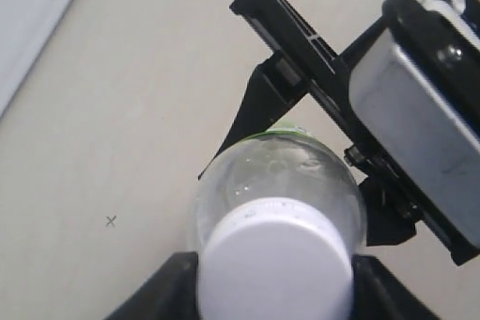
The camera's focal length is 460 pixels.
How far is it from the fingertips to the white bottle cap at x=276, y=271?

0.8 inches

